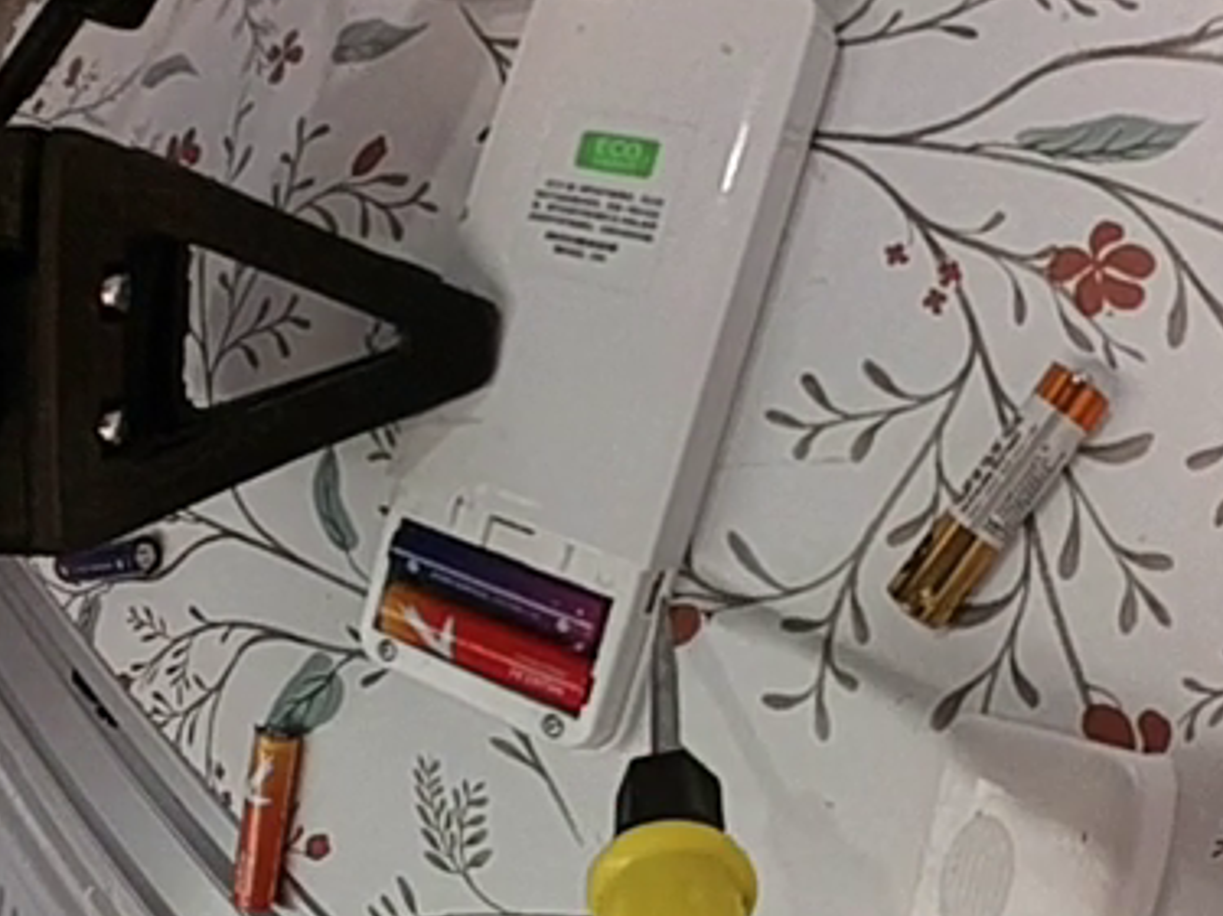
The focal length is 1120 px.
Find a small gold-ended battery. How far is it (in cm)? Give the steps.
Location: (1015, 474)
Edges: (913, 614), (1088, 378)
Apparent size = sqrt((1088 - 913)^2 + (614 - 378)^2) = 294 px
Physical size ≈ 4.3 cm
Distance from the camera = focal length * physical size / apparent size = 1120 * 4.3 / 294 = 16.4 cm
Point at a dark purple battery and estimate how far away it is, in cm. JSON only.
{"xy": [474, 575], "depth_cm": 19.2}
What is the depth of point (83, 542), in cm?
15.7
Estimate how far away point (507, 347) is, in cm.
19.1
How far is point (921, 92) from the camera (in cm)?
17.3
